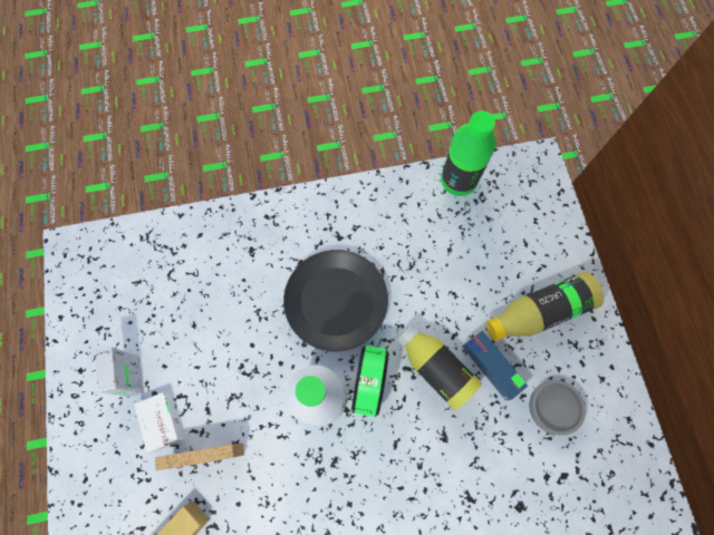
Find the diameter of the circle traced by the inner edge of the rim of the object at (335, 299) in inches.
5.6 inches
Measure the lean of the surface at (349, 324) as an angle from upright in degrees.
90 degrees
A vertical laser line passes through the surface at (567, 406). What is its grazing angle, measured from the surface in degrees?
90 degrees
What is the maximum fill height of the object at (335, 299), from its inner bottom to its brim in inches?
0.5 inches
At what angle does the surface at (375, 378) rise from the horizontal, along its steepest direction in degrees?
0 degrees
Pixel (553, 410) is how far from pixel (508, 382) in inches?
3.0 inches
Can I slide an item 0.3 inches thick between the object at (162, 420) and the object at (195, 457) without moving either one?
yep
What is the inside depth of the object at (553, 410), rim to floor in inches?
0.5 inches
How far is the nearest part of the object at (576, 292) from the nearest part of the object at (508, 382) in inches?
0.2 inches
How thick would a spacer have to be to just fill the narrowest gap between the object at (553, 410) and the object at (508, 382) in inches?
0.6 inches
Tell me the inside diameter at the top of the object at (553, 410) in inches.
2.4 inches
